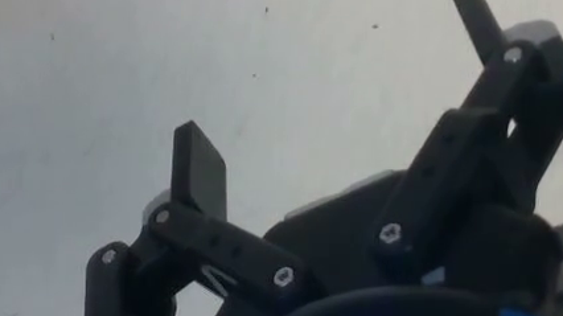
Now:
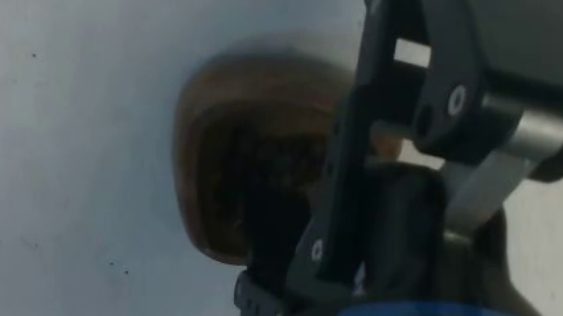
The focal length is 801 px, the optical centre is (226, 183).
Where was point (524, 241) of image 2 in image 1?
out of view
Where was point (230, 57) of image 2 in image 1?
out of view
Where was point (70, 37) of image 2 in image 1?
out of view
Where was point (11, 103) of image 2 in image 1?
out of view
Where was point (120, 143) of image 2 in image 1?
out of view
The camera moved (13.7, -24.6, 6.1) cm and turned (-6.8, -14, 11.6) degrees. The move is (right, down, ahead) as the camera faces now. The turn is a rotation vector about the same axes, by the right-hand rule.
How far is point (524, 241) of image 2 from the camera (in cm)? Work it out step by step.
Match in image 1: out of view, so can't triangulate
Estimated depth ≈ 33.5 cm
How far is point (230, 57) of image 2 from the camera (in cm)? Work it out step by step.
Match in image 1: out of view, so can't triangulate
Estimated depth ≈ 26.5 cm
